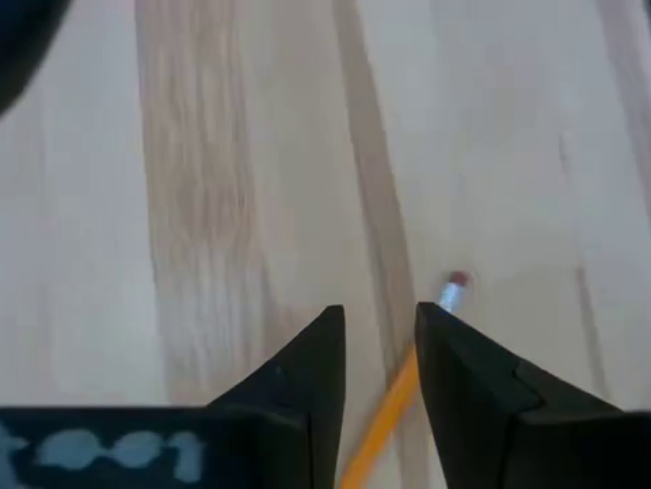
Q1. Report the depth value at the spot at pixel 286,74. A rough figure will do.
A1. 0.20 m.

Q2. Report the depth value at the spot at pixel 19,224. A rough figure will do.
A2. 0.19 m.

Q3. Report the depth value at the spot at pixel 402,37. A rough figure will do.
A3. 0.20 m.

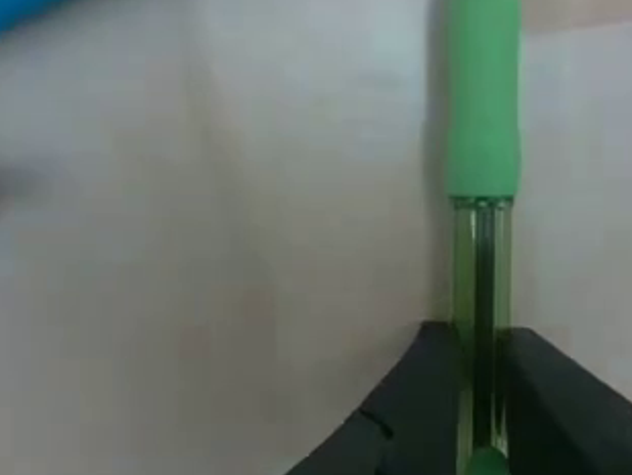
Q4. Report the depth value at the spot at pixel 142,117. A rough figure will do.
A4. 0.08 m.

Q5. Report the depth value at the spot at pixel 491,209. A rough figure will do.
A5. 0.09 m.

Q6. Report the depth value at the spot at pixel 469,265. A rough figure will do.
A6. 0.09 m.

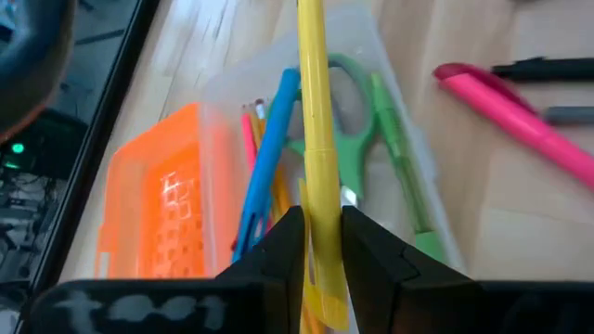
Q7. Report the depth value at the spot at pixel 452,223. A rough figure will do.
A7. 0.15 m.

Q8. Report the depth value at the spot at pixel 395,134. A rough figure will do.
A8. 0.16 m.

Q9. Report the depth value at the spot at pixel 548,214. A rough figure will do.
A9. 0.13 m.

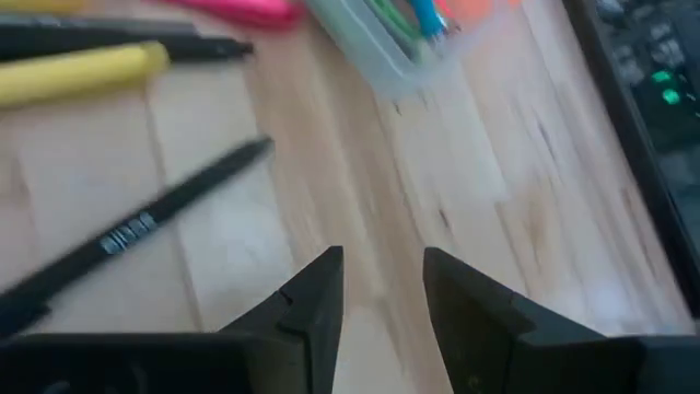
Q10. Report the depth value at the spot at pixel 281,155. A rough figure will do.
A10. 0.18 m.

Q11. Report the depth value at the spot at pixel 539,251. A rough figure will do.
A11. 0.26 m.

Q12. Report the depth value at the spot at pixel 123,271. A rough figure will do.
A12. 0.13 m.

